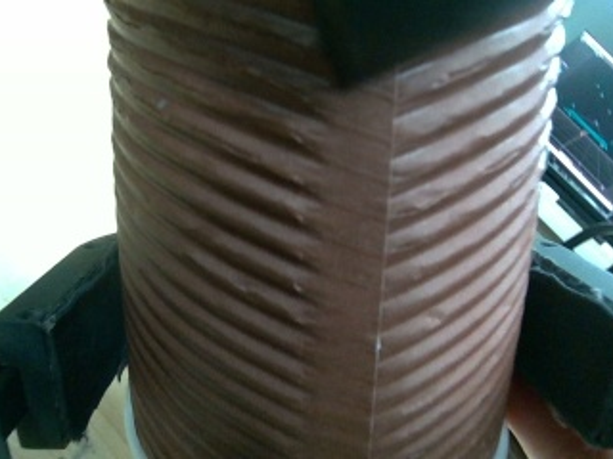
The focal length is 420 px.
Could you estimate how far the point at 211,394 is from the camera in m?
0.060

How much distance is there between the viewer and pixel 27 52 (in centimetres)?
19.4

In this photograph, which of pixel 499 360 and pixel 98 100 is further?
pixel 98 100

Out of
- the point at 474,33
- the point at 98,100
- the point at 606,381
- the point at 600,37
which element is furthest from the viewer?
the point at 600,37

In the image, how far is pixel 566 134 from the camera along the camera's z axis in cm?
171.1

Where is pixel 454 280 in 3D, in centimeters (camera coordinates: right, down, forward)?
(2.0, 0.7, 5.7)

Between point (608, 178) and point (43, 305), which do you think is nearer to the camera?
point (43, 305)

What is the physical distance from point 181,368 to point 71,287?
24mm

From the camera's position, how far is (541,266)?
81 millimetres

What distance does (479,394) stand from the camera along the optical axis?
68mm

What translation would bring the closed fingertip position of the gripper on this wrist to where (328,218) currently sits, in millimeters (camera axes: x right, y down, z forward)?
(2, -10, -63)

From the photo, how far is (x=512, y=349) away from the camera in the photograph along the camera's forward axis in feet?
0.239

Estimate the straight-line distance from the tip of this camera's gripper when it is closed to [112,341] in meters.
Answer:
0.054

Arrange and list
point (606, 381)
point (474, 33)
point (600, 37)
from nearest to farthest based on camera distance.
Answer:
point (474, 33)
point (606, 381)
point (600, 37)

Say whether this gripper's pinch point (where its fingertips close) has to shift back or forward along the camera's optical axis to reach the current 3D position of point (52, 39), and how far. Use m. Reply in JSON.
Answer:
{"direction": "forward", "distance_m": 0.105}

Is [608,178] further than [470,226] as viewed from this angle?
Yes

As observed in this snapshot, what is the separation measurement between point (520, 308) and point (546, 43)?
0.135ft

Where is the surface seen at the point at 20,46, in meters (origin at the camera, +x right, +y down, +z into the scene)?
(-0.141, -0.090, 0.193)

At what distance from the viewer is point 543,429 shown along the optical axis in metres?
0.081

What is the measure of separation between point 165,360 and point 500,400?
0.058 metres

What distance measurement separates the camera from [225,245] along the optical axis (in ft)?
0.172

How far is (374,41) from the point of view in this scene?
1.66 inches

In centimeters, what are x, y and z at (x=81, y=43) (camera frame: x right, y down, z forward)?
(-13.3, -11.1, 23.5)

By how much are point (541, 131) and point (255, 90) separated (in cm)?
4.1

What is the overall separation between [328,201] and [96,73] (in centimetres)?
22.8

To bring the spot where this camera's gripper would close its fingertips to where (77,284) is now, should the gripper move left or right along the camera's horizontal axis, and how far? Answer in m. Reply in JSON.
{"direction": "left", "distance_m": 0.040}
